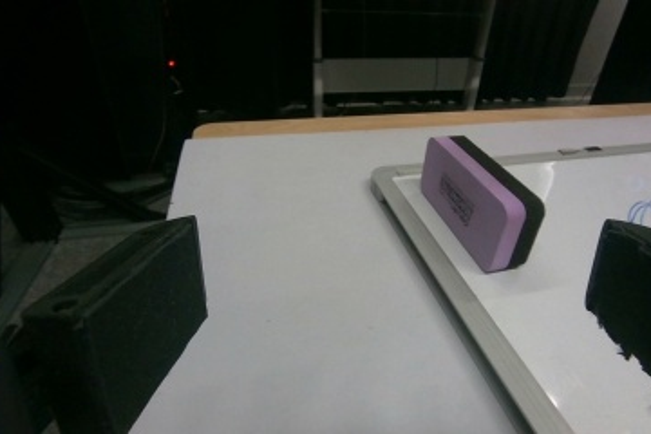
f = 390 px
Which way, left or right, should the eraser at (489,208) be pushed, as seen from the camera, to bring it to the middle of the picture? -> Left.
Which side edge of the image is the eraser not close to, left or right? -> Left.
